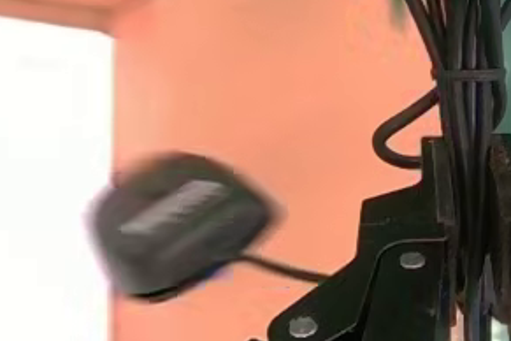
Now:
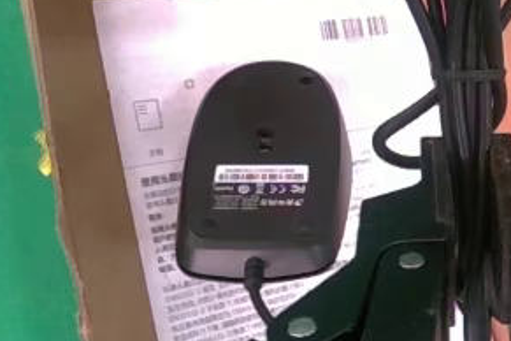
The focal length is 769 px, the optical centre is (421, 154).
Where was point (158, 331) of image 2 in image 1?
out of view
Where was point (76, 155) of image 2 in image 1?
out of view
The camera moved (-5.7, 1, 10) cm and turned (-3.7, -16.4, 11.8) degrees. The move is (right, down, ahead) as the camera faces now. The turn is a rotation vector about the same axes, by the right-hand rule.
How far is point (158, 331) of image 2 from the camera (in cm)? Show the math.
Same point in image 1: out of view, so can't triangulate
Estimated depth ≈ 28.2 cm
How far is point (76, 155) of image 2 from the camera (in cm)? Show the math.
Same point in image 1: out of view, so can't triangulate
Estimated depth ≈ 27.7 cm
